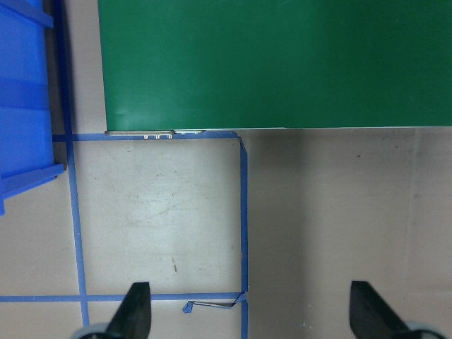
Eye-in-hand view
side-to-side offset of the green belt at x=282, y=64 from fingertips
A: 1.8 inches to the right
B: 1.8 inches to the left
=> A
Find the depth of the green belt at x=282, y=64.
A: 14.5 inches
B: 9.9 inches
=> A
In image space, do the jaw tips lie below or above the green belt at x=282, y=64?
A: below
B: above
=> A
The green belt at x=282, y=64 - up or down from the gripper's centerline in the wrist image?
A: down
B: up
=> B
